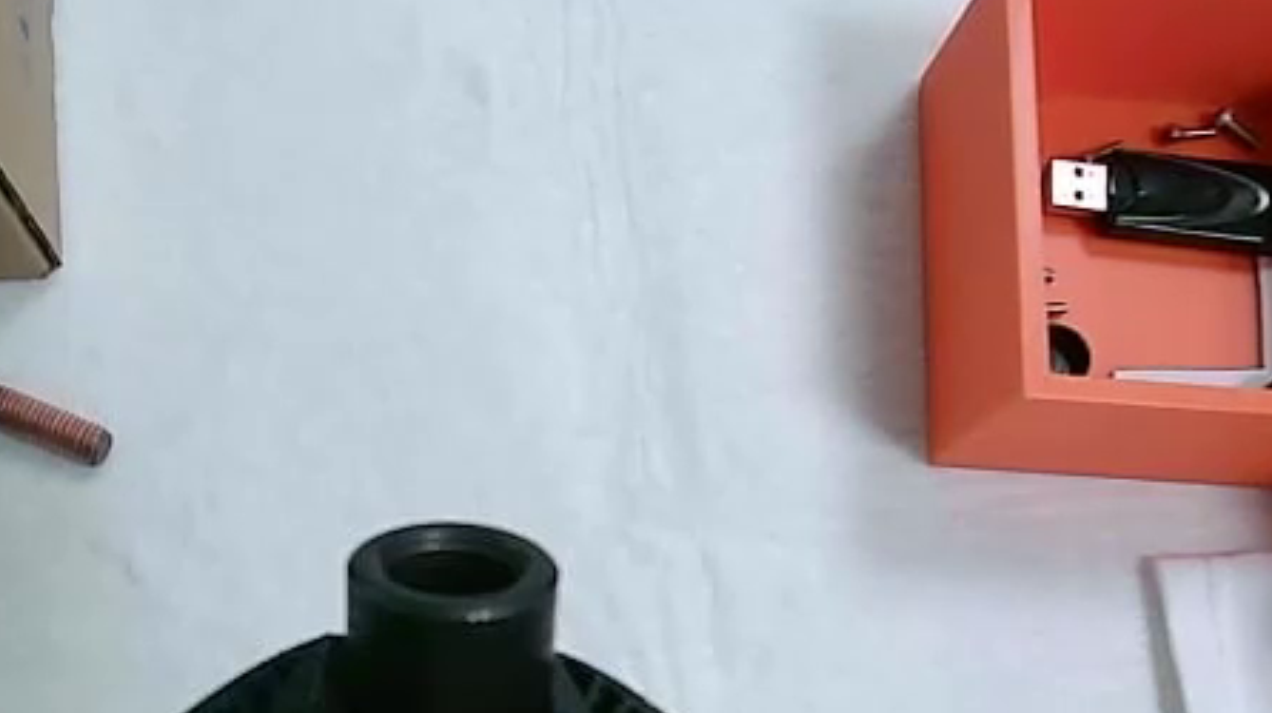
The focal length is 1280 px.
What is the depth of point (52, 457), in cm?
29.3
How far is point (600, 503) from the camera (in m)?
0.293
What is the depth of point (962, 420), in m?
0.278
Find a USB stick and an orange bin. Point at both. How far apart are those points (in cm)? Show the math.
USB stick: at (1176, 195), depth: about 30.2 cm
Orange bin: at (968, 249), depth: about 28.4 cm
Gap across the image: about 5.7 cm
Depth gap = 30.2 - 28.4 = 1.8 cm
Distance = sqrt(gap across the image^2 + depth gap^2) = sqrt(5.7^2 + 1.8^2) = 6.0 cm
